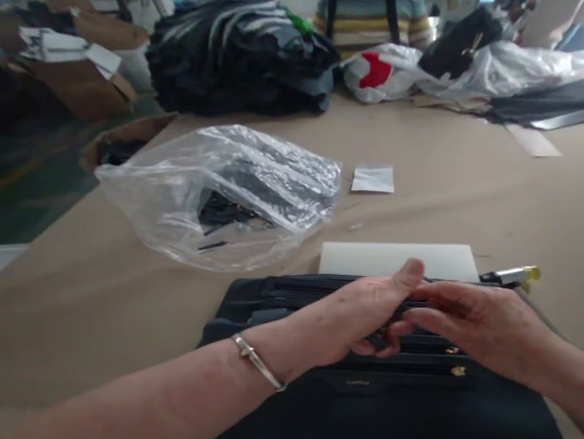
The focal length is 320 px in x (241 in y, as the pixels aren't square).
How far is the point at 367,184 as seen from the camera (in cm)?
57.7

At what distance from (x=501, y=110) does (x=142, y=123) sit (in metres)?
1.17

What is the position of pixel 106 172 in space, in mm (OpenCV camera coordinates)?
(-201, -63, 422)

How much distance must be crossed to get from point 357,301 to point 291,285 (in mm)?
176

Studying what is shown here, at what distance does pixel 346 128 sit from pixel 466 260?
1.764 ft

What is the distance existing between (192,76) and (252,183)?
23.05 inches

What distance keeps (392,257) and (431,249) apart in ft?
0.18

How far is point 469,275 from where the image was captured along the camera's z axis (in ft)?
1.15

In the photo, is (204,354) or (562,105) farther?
(562,105)

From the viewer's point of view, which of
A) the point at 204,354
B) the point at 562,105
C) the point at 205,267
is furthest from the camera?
the point at 562,105

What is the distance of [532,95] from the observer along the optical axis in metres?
0.78

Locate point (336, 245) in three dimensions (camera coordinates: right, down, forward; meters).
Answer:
(0.061, 0.047, 0.424)

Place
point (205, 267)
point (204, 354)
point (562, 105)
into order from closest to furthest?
point (204, 354)
point (205, 267)
point (562, 105)

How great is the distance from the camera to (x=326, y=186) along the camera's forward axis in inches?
20.04

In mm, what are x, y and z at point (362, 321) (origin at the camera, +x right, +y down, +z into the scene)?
(46, 89, 192)

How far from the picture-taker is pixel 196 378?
0.17m

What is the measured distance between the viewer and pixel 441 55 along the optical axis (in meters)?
0.80

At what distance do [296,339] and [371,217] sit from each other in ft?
1.16

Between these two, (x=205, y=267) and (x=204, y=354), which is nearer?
(x=204, y=354)

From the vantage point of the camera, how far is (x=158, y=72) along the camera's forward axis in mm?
870

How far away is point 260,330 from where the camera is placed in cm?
19.5

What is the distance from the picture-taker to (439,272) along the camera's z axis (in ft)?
1.18

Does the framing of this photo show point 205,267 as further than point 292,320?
Yes
